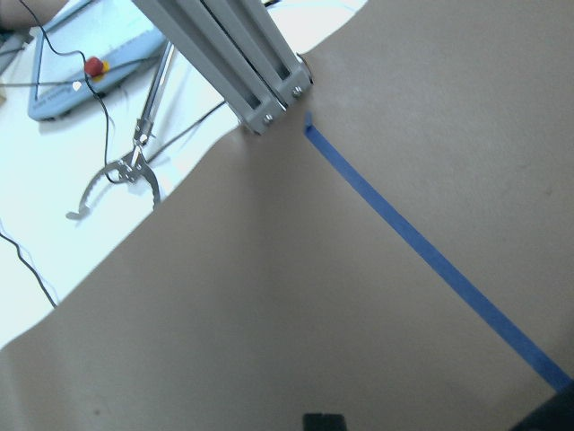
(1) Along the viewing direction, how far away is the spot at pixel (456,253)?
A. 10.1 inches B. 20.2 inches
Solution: A
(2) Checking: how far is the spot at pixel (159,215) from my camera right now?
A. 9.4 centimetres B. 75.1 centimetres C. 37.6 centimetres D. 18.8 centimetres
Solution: C
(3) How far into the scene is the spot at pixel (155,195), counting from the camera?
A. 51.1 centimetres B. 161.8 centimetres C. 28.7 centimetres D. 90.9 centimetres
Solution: A
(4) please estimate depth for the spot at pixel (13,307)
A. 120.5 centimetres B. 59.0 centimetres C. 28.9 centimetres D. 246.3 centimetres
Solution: B
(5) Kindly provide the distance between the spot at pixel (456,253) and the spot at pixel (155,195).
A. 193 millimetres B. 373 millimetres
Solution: B
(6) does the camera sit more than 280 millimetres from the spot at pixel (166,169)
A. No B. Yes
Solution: B
